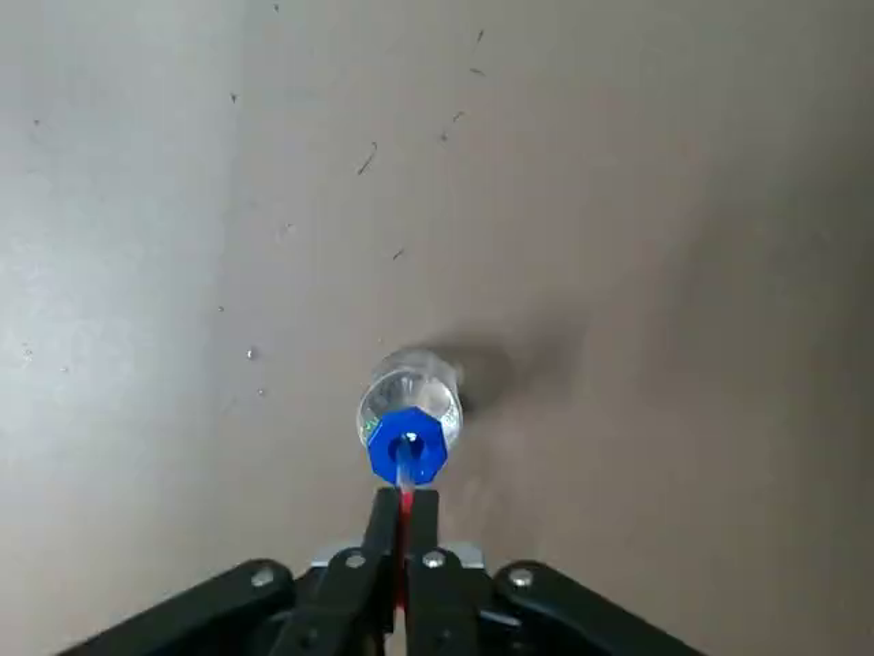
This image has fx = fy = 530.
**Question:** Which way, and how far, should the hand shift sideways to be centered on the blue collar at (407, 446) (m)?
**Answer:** Left: 0.006 meters

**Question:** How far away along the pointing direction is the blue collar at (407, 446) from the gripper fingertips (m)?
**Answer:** 0.083 meters

